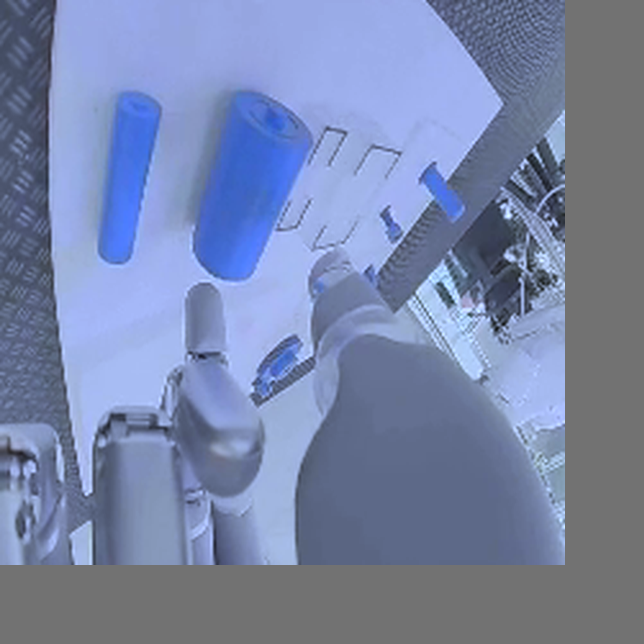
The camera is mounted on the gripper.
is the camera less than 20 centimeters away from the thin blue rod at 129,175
yep
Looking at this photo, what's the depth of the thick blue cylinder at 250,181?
That's 13.5 centimeters.
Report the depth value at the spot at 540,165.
The depth is 68.1 centimeters.
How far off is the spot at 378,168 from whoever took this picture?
Its depth is about 21.0 centimeters.
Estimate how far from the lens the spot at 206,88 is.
Looks like 12.4 centimeters.
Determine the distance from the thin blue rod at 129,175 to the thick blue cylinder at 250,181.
~4.6 centimeters
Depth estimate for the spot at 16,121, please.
Roughly 8.5 centimeters.
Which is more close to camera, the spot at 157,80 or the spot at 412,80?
The spot at 157,80, I think.
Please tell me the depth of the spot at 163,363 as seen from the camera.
The spot at 163,363 sits about 23.3 centimeters away.
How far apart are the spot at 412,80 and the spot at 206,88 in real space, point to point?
The distance is about 13.8 centimeters.
